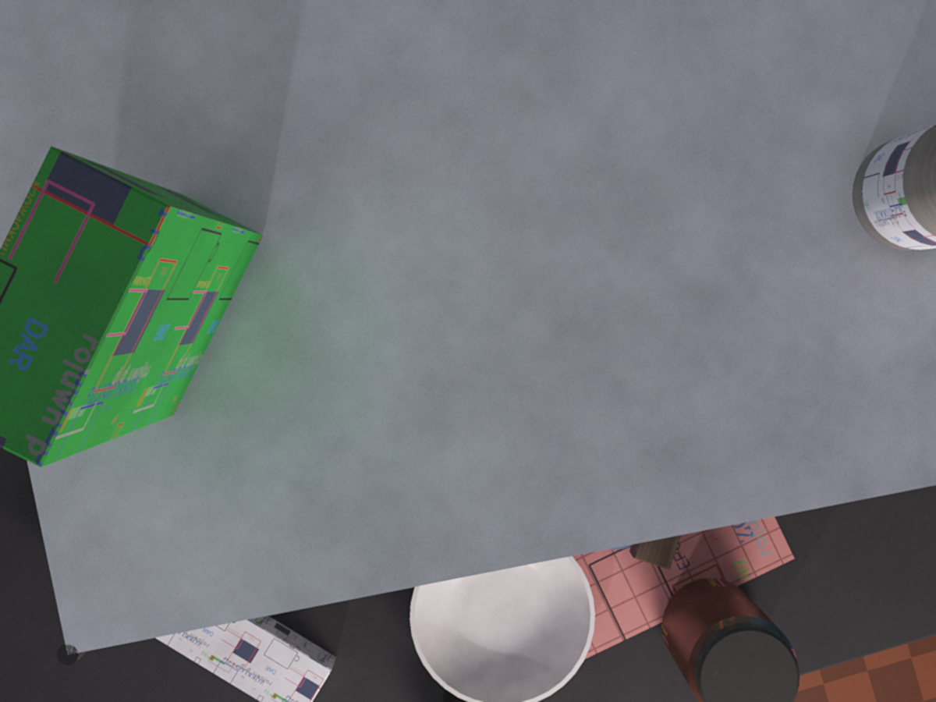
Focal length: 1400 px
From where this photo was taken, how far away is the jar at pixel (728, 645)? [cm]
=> approx. 86.9 centimetres
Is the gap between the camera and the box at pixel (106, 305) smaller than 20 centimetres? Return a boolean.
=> false
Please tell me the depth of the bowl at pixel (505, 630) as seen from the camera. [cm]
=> approx. 101.2 centimetres
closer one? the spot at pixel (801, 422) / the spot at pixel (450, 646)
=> the spot at pixel (801, 422)
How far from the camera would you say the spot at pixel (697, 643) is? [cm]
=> approx. 88.8 centimetres
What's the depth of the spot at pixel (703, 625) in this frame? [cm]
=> approx. 90.0 centimetres
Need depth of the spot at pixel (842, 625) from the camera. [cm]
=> approx. 101.6 centimetres
